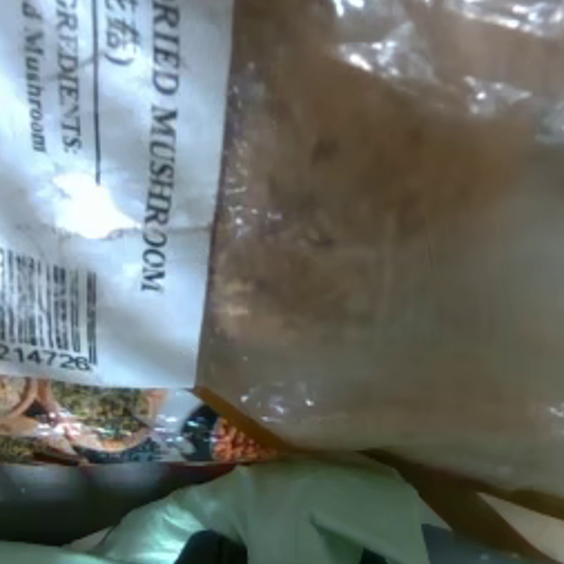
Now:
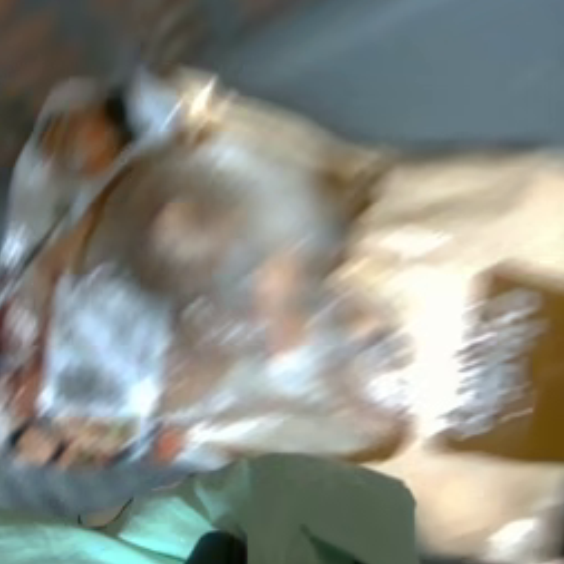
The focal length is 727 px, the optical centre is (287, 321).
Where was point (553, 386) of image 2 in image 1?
out of view
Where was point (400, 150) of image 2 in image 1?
out of view
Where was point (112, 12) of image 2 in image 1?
out of view
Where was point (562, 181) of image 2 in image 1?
out of view
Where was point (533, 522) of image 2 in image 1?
out of view
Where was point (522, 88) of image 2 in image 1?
out of view
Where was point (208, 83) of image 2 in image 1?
out of view
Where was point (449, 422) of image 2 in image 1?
out of view
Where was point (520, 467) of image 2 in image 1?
out of view
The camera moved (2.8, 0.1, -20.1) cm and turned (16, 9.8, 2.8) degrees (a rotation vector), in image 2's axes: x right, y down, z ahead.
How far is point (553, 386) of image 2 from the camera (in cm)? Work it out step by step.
Match in image 1: out of view, so can't triangulate
Estimated depth: about 26.7 cm
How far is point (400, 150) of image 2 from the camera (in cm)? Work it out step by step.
Match in image 1: out of view, so can't triangulate
Estimated depth: about 27.4 cm
